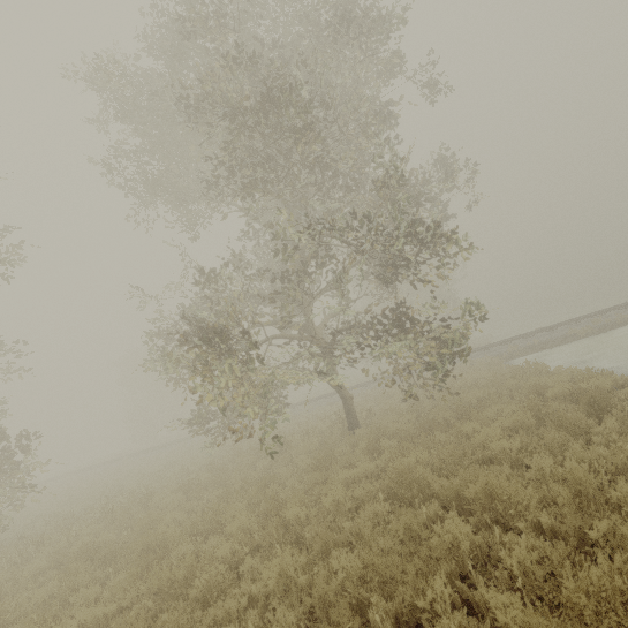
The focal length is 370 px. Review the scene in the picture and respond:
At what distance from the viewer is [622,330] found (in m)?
19.7

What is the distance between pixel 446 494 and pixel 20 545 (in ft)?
42.1

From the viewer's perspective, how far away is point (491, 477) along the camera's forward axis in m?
4.90

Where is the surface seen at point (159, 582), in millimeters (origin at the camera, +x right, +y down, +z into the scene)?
(-2263, 3959, 5537)

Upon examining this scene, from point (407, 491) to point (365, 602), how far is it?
2.65 meters

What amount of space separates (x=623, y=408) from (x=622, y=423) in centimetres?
97

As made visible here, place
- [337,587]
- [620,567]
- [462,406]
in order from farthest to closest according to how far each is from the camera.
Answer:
[462,406], [337,587], [620,567]

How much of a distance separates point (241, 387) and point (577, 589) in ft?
23.3

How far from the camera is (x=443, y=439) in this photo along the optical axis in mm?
8640

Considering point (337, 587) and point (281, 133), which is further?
point (281, 133)

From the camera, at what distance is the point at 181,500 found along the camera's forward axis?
10806mm

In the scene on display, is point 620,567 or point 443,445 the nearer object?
point 620,567

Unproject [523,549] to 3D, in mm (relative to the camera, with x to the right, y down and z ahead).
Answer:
(2218, 2481, 3839)

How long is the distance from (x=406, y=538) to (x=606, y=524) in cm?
225

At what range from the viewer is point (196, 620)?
14.5 feet

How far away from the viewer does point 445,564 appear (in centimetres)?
414

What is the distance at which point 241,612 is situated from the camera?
450cm

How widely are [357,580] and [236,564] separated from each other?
9.26 ft

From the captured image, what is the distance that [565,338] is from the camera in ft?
68.9

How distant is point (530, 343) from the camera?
71.5ft

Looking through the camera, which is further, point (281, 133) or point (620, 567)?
point (281, 133)

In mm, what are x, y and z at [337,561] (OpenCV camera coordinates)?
(295, 3073, 4586)

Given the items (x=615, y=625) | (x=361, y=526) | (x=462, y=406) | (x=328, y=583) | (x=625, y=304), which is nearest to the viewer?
(x=615, y=625)
